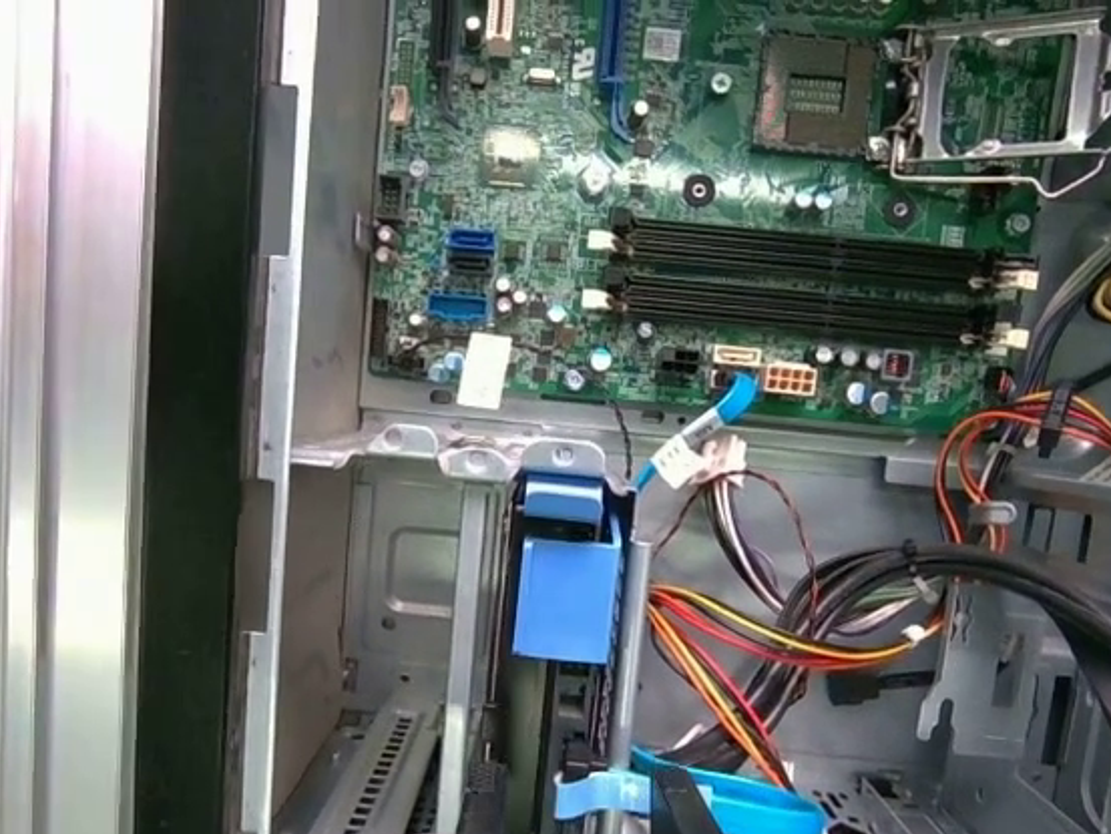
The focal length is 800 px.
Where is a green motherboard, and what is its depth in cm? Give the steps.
Location: (635, 189)
Edge pixels: (380, 172), (1033, 219)
Apparent span = √((1033 - 380)² + (219 - 172)²) = 655 px
Physical span ≈ 24.2 cm
Distance from the camera = focal length · physical span / apparent span = 800 · 24.2 / 655 = 29.6 cm
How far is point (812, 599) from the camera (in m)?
0.270
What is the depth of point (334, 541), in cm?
30.1
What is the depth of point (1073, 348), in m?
0.306
